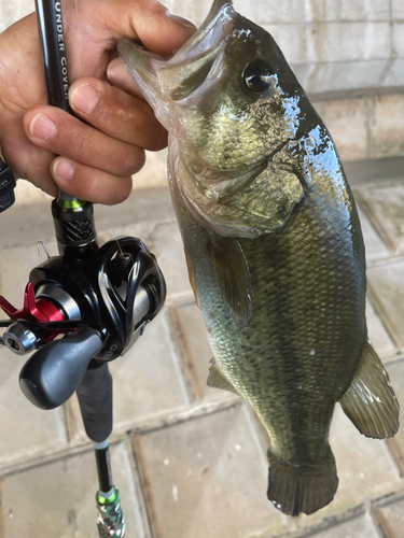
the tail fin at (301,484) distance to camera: 14.7 in.
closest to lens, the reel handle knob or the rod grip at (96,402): The reel handle knob.
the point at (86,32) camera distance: 12.4 in.
